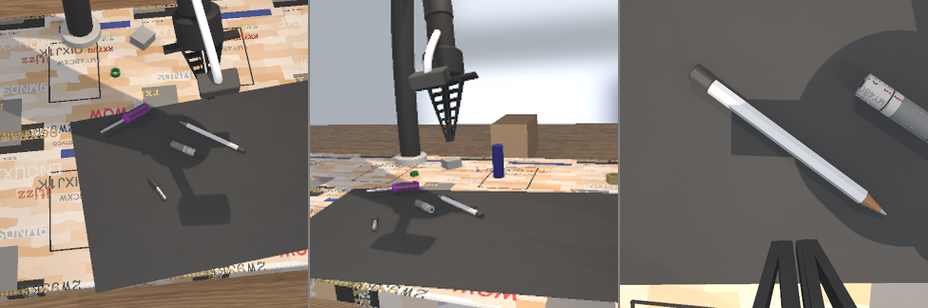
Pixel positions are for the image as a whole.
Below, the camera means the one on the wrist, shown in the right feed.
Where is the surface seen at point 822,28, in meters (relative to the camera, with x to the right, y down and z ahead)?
(0.027, -0.072, 0.223)

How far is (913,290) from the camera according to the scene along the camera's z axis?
0.830 feet

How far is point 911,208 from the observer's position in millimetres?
241

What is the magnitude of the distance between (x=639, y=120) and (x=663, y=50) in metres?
0.047

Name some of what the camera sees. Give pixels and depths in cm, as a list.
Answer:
- pencil (782, 138): 23.1 cm
- battery (900, 109): 21.5 cm

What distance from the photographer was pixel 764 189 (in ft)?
0.815

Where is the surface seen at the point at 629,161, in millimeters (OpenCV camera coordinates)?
(-95, 5, 254)

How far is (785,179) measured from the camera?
0.245 metres

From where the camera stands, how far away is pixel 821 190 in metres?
0.244

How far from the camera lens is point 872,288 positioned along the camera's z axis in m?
0.256

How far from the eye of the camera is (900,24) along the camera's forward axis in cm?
21.8

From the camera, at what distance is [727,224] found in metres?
0.256

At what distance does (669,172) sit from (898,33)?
0.534 ft

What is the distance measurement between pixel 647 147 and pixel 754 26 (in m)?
0.102
